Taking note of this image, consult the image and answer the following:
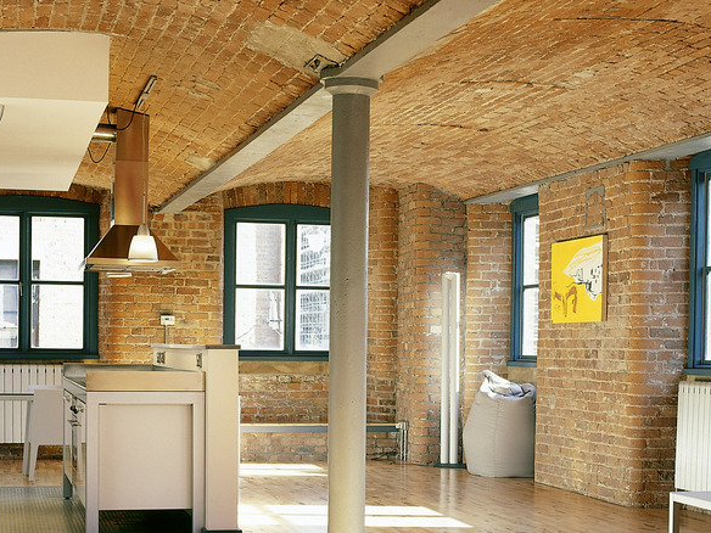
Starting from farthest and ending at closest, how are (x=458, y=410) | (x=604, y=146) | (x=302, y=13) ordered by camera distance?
(x=458, y=410) → (x=604, y=146) → (x=302, y=13)

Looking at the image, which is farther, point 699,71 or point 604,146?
point 604,146

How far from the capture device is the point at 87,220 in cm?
1299

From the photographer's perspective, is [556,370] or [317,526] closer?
[317,526]

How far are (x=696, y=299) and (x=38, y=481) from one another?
20.4ft

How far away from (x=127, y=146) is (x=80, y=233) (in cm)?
414

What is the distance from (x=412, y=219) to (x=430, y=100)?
15.3 ft

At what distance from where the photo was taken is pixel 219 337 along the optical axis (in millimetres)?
12903

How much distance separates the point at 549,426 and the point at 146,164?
441 cm

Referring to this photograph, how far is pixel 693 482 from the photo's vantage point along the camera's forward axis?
8.56 m

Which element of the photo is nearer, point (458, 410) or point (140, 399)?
point (140, 399)

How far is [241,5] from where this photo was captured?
241 inches

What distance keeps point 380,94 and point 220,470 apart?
2789mm

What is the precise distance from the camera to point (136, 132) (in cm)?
916

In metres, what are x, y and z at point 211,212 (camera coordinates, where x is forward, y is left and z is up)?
(12.94, 1.67, 0.63)

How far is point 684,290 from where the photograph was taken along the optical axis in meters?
9.05

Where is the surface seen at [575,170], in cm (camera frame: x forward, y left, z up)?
(983, -192, 84)

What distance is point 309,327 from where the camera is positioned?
13262mm

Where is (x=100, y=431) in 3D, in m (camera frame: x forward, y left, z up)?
(7.34, 1.67, -1.08)

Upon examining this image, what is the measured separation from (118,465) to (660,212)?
4677 mm

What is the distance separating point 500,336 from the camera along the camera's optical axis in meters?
12.3

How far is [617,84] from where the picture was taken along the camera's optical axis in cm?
722

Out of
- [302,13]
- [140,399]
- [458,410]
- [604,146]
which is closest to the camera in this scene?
[302,13]
